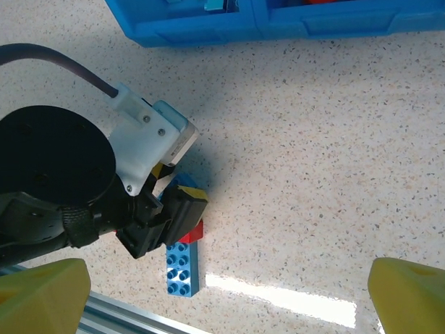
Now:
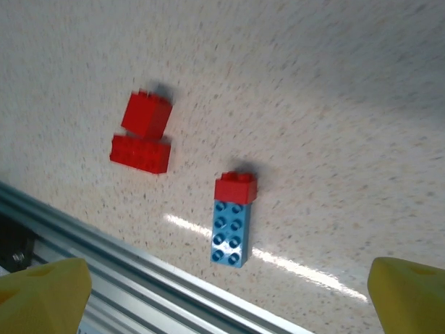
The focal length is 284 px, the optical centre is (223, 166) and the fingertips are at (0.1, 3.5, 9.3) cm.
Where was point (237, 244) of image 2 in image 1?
[186, 276]
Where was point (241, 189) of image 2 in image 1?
[185, 231]
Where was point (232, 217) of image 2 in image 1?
[180, 254]
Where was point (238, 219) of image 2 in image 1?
[184, 256]
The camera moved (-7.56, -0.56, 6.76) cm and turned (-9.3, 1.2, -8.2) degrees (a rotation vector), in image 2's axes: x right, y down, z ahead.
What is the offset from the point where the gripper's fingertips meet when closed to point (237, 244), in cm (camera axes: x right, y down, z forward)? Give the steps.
Match in image 1: (186, 276)
Lens distortion: small
With the camera's turn undone = (186, 276) rotated by (9.3, -1.2, 8.2) degrees = (170, 220)
Parallax in x = 170 − 237 = -67 px
Pixels from centre = 170 − 223 = -53 px
Depth = (focal length × move right − pixels from centre × move ahead) / parallax = (284 × (-7.56) − (-53) × 6.76) / (-67) = (-2147.04 − (-358.28)) / (-67) = -1788.76 / (-67) = 26.7 cm
Right of the camera = (x − centre x) × depth / focal length = (237 − 223) × 26.7 / 284 = 1.3 cm
Down from the camera = (y − centre y) × depth / focal length = (244 − 166) × 26.7 / 284 = 7.3 cm
From the fingertips = (right, down, depth) − fingertips = (1.3, 7.3, 26.7) − (0.1, 3.5, 9.3) = (1.2, 3.8, 17.4) cm
Between the fingers? no
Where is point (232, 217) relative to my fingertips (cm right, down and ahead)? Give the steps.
Match in image 1: (180, 254)
Lens distortion: small
With the camera's turn undone = (180, 254) rotated by (9.3, -1.2, 8.2) degrees = (167, 199)
Parallax in x = 167 − 232 = -65 px
Pixels from centre = 167 − 223 = -56 px
Depth = (focal length × move right − pixels from centre × move ahead) / parallax = (284 × (-7.56) − (-56) × 6.76) / (-65) = (-2147.04 − (-378.56)) / (-65) = -1768.48 / (-65) = 27.2 cm
Right of the camera = (x − centre x) × depth / focal length = (232 − 223) × 27.2 / 284 = 0.9 cm
Down from the camera = (y − centre y) × depth / focal length = (217 − 166) × 27.2 / 284 = 4.9 cm
From the fingertips = (right, down, depth) − fingertips = (0.9, 4.9, 27.2) − (0.1, 3.5, 9.3) = (0.8, 1.4, 17.9) cm
Between the fingers? no
